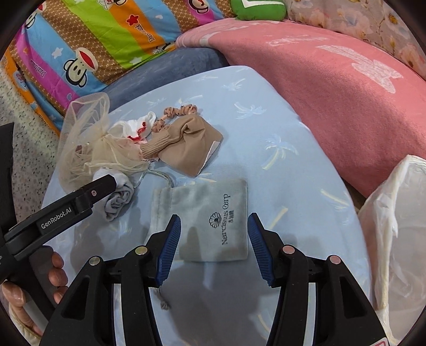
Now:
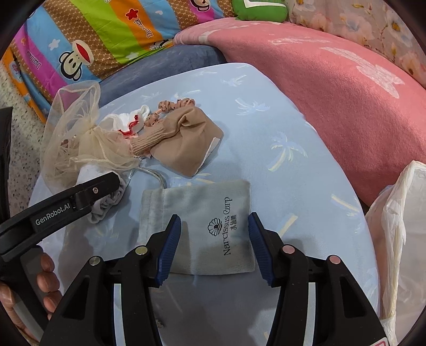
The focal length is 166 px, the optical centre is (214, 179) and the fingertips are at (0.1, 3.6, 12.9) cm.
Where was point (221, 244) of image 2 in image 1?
[220, 235]
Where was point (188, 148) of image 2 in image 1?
[190, 152]
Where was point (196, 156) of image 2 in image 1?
[198, 159]
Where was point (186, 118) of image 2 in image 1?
[187, 126]
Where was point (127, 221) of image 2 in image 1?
[139, 217]
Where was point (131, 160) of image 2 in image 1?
[141, 163]
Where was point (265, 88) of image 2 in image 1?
[262, 91]
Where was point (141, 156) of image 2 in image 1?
[150, 160]
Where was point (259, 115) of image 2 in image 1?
[256, 118]
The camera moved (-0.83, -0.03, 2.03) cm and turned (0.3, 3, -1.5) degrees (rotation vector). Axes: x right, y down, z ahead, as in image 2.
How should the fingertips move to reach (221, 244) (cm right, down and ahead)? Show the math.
In image 1: (220, 235)
Lens distortion: small
With the camera's turn undone = (220, 235) rotated by (-0.3, -3, 1.5) degrees = (210, 236)
Shift in x = 210 - 221 = -11 px
Pixels from centre = 210 - 214 = -4 px
Depth = (focal length × move right - pixels from centre × move ahead) / shift = (166 × (-0.83) - (-4) × 2.03) / (-11) = (-137.78 - (-8.12)) / (-11) = -129.66 / (-11) = 11.8 cm
Right of the camera ≈ 0.5 cm
Down from the camera ≈ 5.0 cm
From the fingertips = (right, down, depth) - fingertips = (0.5, 5.0, 11.8) - (0.1, 3.6, 12.9) = (0.4, 1.4, -1.1) cm
Is that point where the fingertips would close? yes
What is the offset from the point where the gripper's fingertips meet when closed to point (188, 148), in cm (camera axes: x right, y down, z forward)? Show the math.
In image 1: (190, 152)
Lens distortion: small
With the camera's turn undone = (190, 152) rotated by (-0.3, -3, 1.5) degrees = (182, 152)
Shift in x = 182 - 188 = -6 px, too small to triangulate
Estimated depth ≈ 13.6 cm
Right of the camera = (x - centre x) × depth / focal length = (188 - 214) × 13.6 / 166 = -2.1 cm
Down from the camera = (y - centre y) × depth / focal length = (148 - 179) × 13.6 / 166 = -2.5 cm
From the fingertips = (right, down, depth) - fingertips = (-2.1, -2.5, 13.6) - (0.1, 3.6, 12.9) = (-2.2, -6.1, 0.7) cm
Is that point where the fingertips would close? no
